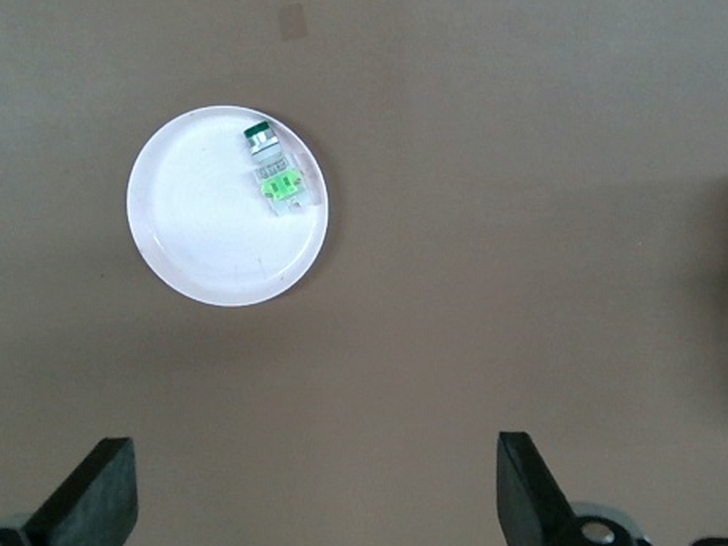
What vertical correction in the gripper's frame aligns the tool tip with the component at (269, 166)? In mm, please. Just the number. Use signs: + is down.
-72
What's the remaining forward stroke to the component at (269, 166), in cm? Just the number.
38.7
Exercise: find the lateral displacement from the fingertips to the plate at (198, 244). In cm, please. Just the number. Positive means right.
-14.2
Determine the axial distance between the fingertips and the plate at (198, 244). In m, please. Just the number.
0.417
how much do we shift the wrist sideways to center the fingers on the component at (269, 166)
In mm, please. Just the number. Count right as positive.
-70
